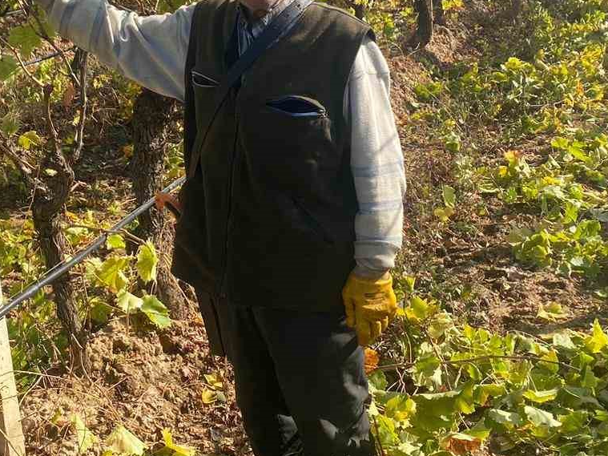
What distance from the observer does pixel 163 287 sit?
146 inches

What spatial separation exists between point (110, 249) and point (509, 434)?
1743mm

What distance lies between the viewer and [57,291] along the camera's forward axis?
118 inches

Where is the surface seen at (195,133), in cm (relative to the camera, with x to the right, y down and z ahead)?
(-31, -27, 224)

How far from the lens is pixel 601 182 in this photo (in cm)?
531

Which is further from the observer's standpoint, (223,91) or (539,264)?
(539,264)

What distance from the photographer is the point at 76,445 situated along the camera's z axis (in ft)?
9.12

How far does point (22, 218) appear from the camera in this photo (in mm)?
4653

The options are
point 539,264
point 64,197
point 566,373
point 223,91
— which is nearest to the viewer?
point 223,91

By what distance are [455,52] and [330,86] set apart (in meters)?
7.25

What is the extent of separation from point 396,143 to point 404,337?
5.42 ft

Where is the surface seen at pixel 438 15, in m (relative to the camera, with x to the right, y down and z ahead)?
(1.59, -2.51, 9.38)

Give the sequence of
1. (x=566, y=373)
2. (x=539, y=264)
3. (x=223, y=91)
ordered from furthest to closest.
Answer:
(x=539, y=264), (x=566, y=373), (x=223, y=91)

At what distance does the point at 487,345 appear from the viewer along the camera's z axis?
337 cm

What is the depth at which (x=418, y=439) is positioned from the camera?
2807mm

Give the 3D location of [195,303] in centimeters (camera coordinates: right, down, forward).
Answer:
(-53, 36, 391)

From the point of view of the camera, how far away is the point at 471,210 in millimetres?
4969

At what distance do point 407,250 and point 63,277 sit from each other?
2102 millimetres

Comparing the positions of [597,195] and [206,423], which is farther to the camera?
[597,195]

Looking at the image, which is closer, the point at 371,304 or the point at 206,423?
the point at 371,304

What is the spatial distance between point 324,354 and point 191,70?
0.84 m

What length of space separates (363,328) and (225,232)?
0.44m

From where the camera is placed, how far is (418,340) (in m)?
3.56
